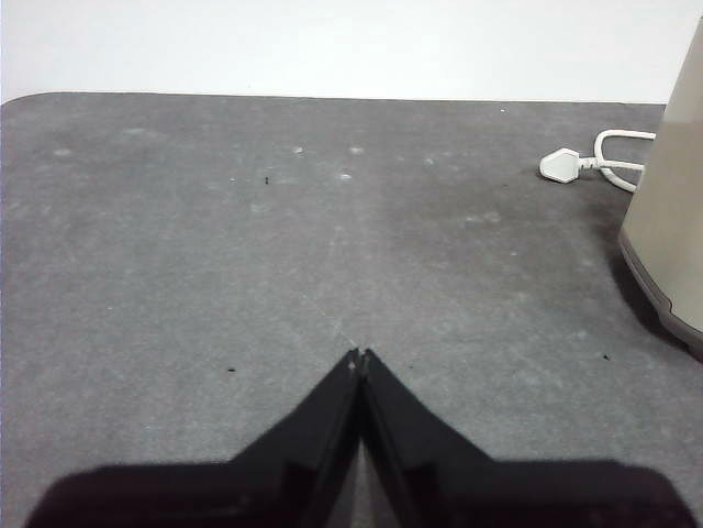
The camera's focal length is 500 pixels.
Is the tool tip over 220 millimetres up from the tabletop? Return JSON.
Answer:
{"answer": false}
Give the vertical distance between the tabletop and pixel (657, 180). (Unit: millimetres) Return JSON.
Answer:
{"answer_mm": 78}
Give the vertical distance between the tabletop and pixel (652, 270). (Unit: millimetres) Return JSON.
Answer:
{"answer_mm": 32}
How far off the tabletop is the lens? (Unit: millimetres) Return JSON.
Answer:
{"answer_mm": 207}
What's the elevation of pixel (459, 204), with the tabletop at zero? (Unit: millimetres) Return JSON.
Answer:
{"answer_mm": 0}
